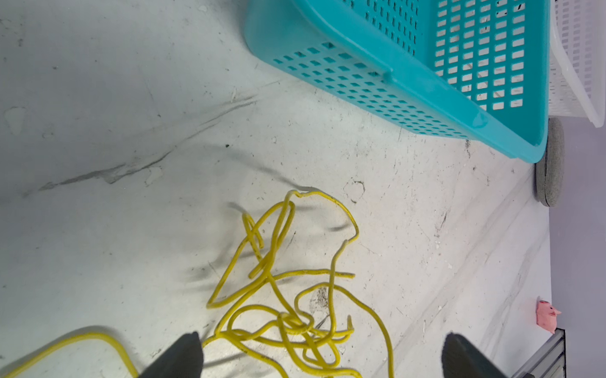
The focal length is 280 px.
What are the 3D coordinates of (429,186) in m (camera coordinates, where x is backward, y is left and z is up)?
(-0.305, -0.139, 0.003)

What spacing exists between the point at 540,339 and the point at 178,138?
2.214ft

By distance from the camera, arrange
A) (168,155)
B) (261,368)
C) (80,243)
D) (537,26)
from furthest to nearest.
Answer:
(537,26), (261,368), (168,155), (80,243)

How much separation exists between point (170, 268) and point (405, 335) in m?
0.226

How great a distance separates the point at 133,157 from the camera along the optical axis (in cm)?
15.6

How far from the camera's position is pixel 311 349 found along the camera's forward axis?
204 mm

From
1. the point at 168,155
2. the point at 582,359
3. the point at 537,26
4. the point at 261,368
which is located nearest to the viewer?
the point at 168,155

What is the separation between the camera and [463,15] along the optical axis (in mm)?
274

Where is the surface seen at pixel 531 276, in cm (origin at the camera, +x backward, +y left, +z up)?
(-47.8, -40.8, -14.6)

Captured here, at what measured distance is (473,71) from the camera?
26.0 cm

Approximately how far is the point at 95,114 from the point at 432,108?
16.3 centimetres

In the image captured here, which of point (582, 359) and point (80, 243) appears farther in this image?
point (582, 359)

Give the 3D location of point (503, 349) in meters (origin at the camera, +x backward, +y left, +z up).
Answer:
(-0.402, -0.299, -0.223)

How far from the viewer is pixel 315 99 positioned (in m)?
0.222

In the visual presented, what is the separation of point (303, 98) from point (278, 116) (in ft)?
0.087

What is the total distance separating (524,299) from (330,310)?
17.19 inches

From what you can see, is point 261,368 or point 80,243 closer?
point 80,243

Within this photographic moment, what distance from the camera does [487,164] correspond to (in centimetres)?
38.9

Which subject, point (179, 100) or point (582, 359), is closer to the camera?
point (179, 100)

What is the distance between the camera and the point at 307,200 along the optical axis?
0.705ft

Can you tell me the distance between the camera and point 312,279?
8.49 inches

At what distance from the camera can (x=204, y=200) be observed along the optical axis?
175 mm

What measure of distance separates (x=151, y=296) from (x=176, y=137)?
8.1 cm
